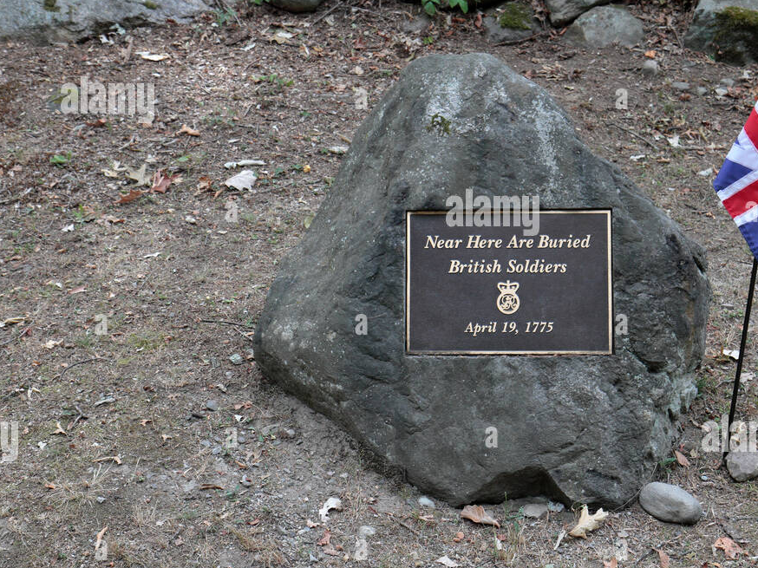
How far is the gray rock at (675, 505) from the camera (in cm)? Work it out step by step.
Endpoints: (639, 497), (703, 510)
Physical size: about 31.5 cm
Apparent size = sqrt((703 - 639)^2 + (510 - 497)^2) = 65 px
Focal length: about 860 px
Distance from the camera = focal length * physical size / apparent size = 860 * 31.5 / 65 = 416.8 cm
